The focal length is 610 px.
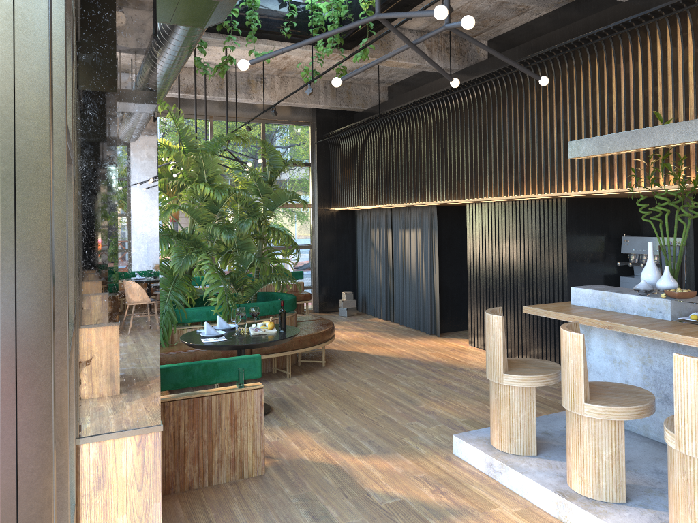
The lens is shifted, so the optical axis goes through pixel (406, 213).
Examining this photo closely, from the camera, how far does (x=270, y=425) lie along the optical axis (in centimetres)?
537

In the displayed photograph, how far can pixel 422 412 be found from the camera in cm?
566

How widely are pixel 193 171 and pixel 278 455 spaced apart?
13.5 feet

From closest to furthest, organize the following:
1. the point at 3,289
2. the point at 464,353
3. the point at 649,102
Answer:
the point at 3,289 → the point at 649,102 → the point at 464,353

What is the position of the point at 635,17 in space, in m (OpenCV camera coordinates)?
(1.94, -1.66, 5.13)

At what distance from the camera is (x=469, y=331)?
8.61m

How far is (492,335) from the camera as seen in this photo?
4319mm

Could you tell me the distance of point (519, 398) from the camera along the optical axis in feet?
13.8

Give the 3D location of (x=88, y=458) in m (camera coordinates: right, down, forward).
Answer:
(-1.54, 1.19, 2.92)

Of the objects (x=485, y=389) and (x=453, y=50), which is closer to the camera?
(x=485, y=389)

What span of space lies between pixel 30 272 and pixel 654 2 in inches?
235

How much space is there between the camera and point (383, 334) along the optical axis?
954 centimetres

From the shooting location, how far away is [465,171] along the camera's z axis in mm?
7747

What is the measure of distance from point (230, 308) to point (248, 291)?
0.94 metres

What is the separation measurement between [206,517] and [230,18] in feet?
17.2

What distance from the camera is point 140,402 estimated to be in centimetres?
304

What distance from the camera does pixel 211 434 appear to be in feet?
13.6

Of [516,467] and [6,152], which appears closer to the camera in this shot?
[6,152]

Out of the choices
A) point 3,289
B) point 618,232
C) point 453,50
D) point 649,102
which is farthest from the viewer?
point 453,50

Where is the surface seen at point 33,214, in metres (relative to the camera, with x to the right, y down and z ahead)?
(-0.70, 0.00, 1.13)

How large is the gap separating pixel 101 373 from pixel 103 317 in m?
0.27

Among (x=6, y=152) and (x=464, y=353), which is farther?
(x=464, y=353)

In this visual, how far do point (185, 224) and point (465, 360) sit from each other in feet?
19.7
